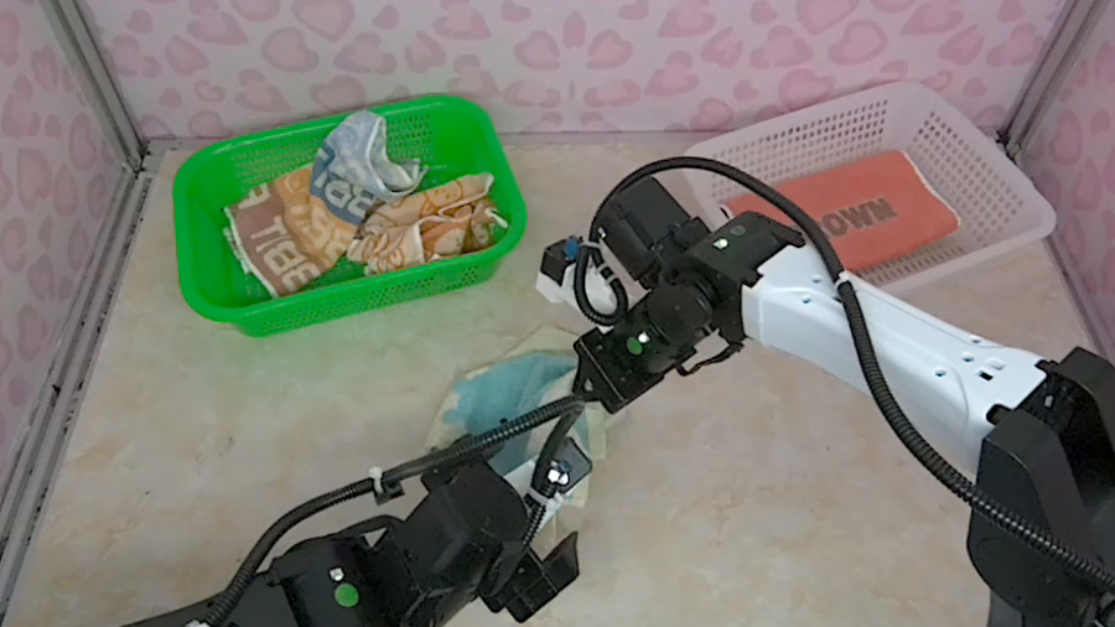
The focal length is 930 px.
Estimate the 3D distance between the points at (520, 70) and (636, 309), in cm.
52.3
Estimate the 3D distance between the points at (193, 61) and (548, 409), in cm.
81.8
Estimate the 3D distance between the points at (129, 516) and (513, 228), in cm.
48.5
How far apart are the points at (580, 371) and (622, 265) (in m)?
0.107
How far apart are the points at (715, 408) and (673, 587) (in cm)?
19.6
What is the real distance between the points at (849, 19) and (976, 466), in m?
0.750
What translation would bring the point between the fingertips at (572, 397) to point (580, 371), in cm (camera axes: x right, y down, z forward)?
0.1, -4.1, -10.3
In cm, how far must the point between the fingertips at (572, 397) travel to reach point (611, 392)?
12.0
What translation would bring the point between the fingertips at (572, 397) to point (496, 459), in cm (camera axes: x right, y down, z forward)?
-6.8, 2.7, -11.9
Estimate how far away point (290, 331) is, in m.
1.034
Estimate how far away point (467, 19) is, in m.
1.127
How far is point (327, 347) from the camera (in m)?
1.033
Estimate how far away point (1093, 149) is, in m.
1.130
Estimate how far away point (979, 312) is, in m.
1.051
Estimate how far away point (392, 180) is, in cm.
111.1
